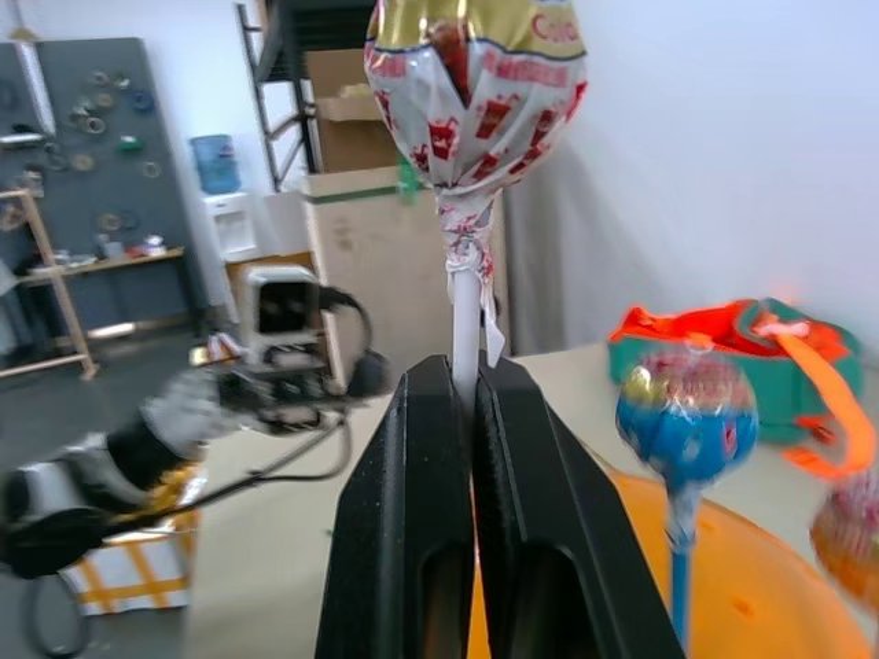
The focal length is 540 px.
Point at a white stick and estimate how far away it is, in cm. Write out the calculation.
Pixel: (464, 282)
Endpoints: (465, 413), (467, 271)
Size in pixels = sqrt((467 - 465)^2 + (413 - 271)^2) = 142 px
Actual size ≈ 2.3 cm
Distance = focal length * actual size / size in pixels = 540 * 2.3 / 142 = 8.7 cm
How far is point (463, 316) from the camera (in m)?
0.087
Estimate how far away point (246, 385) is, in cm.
35.7
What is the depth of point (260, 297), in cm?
34.1
